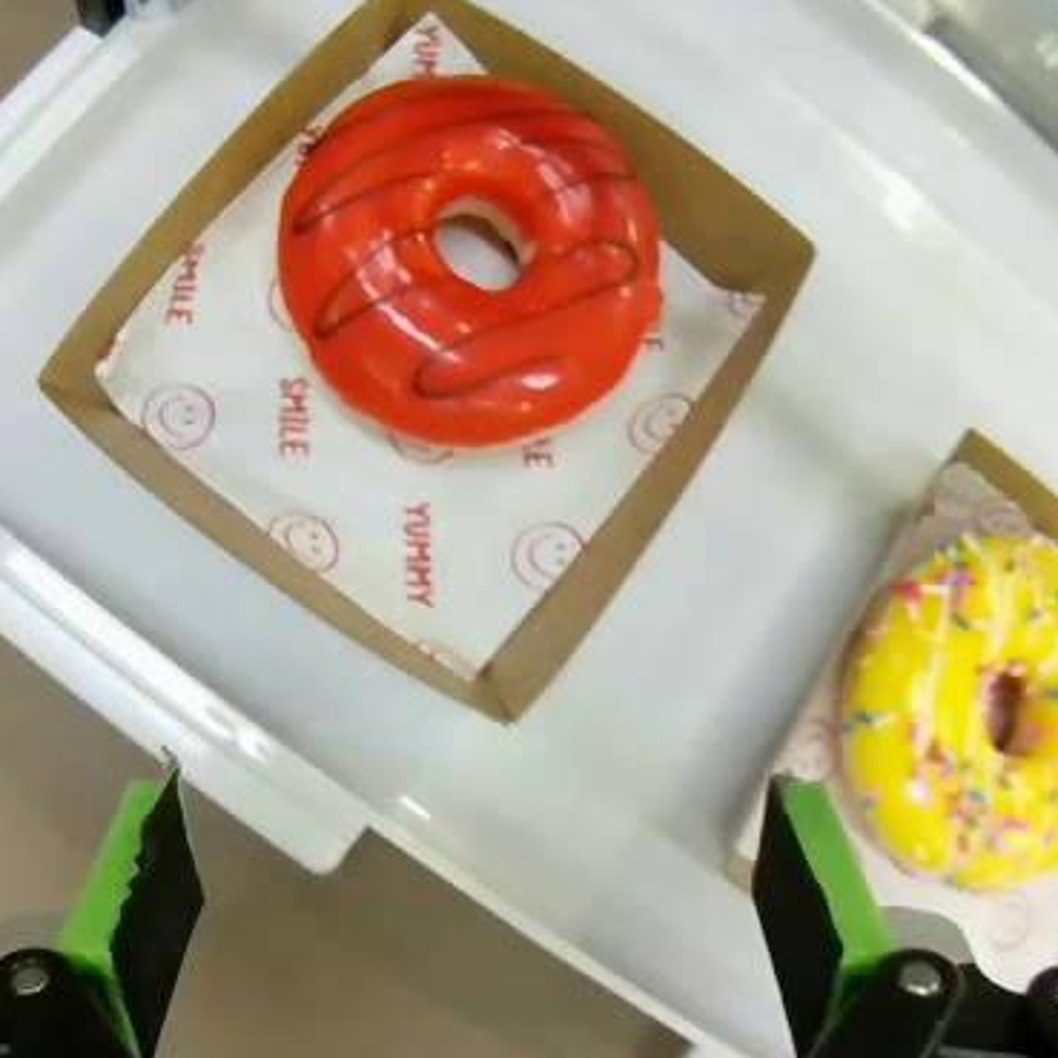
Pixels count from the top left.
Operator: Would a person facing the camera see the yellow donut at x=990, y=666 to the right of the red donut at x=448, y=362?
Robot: no
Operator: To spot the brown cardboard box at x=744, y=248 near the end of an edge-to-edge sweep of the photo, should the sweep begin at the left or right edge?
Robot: left
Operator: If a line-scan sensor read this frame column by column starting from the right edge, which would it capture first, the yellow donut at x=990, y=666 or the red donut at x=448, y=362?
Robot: the yellow donut
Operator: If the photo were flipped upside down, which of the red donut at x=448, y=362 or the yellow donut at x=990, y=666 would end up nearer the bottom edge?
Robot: the red donut
